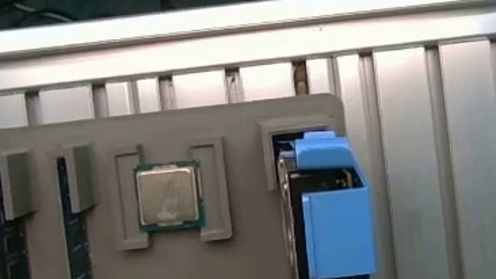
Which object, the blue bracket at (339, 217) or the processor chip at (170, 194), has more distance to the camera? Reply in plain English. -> Looks like the processor chip.
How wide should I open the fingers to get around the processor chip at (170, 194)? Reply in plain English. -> My estimate is 3.5cm.
